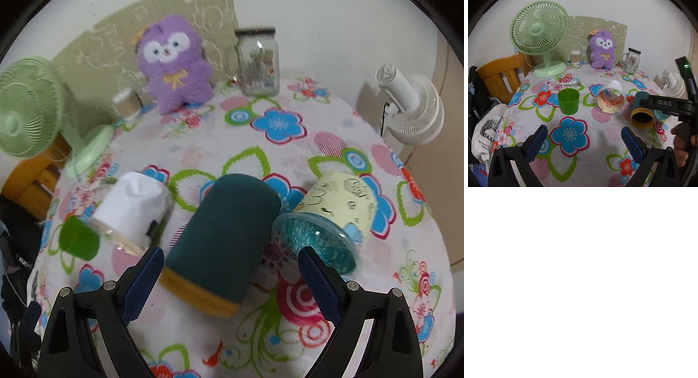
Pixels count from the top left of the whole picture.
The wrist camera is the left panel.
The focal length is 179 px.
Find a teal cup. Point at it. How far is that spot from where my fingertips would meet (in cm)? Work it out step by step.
Where the fingertips would meet: pixel (232, 248), depth ≈ 12.9 cm
Teal cup: pixel (224, 239), depth ≈ 11.8 cm
Ahead = object depth − fingertip depth = 11.8 − 12.9 = -1.1 cm
Right of the fingertips ≈ -0.6 cm
Down from the fingertips ≈ -1.0 cm
Distance = √(ahead² + right² + down²) = √((-1.1)² + (-0.6)² + (-1.0)²) = 1.6 cm
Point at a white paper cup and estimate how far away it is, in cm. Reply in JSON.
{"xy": [133, 207], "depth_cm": 14.2}
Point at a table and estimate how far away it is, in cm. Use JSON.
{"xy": [290, 163], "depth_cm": 20.9}
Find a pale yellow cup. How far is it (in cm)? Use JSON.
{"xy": [333, 209], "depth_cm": 9.8}
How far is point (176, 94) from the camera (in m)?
0.292
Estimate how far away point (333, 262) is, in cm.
12.9
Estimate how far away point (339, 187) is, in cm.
11.1
